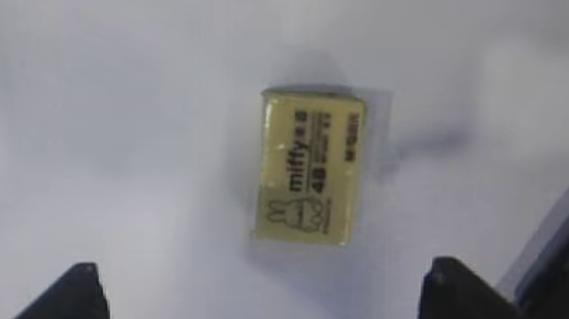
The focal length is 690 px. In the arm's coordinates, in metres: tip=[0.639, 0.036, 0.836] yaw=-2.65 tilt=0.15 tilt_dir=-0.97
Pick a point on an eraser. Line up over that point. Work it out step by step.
Eraser: pixel (307, 164)
Where the gripper would land: (259, 216)
Error right in the picture: about 0.011 m
Error up in the picture: about 0.011 m
Picture right, in the arm's axes = (cos(yaw), sin(yaw)) = (cos(-2.65), sin(-2.65)) = (-0.882, -0.472)
Picture up, in the arm's axes = (-sin(yaw), cos(yaw)) = (0.472, -0.882)
Move = error right * picture right + error up * picture up = 0.011 * (-0.882, -0.472) + 0.011 * (0.472, -0.882) = (-0.005, -0.015) m
Target = tip + move = (0.639, 0.036) + (-0.005, -0.015) = (0.634, 0.021) m
Distance to move = sqrt((-0.005)^2 + (-0.015)^2) = 0.016 m
Lined up before the move (within 0.02 m)? 0.016 < 0.02, so yes
